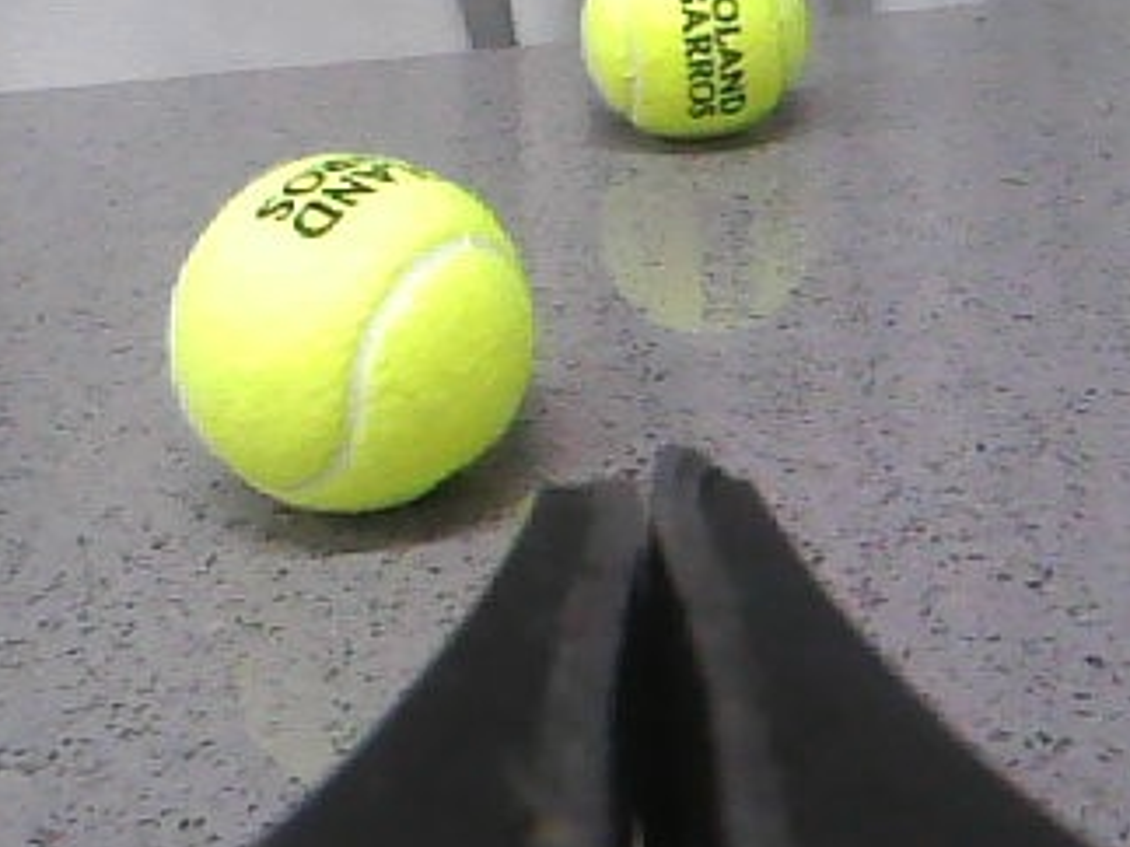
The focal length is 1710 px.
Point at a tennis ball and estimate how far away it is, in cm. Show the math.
Position in the image: (351, 316)
Endpoints: (169, 332), (533, 332)
Span in the image = 533 - 169 = 364 px
Actual span ≈ 6.7 cm
Distance = focal length * actual span / span in the image = 1710 * 6.7 / 364 = 31.5 cm
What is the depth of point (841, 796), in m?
0.076
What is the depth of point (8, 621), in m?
0.310
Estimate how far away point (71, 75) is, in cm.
66.3
